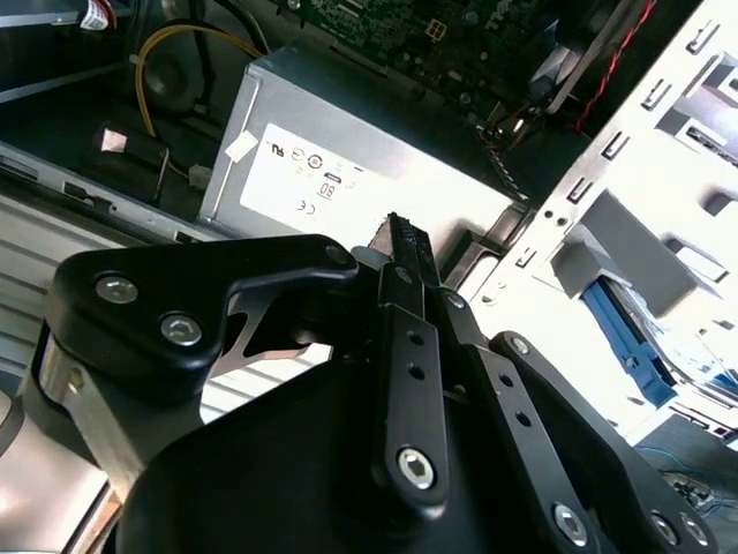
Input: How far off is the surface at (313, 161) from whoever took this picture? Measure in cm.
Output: 20.5 cm
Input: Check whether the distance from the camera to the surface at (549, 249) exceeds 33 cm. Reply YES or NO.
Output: NO
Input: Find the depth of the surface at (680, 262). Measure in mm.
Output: 268 mm
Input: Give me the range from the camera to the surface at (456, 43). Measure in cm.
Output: 30.1 cm
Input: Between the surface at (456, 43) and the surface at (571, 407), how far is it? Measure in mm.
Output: 273 mm
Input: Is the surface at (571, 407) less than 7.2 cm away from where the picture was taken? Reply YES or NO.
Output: NO
